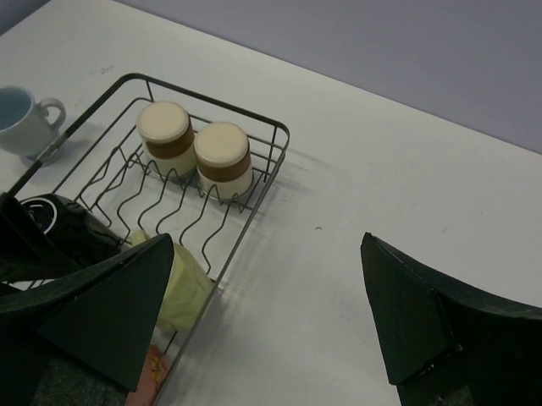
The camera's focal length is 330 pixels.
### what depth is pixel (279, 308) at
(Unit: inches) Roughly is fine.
16 inches

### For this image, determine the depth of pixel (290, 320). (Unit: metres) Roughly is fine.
0.41 metres

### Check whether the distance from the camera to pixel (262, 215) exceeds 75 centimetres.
no

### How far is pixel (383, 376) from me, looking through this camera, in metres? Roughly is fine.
0.38 metres

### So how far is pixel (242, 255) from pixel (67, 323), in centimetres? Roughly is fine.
37 centimetres

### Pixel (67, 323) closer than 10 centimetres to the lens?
yes

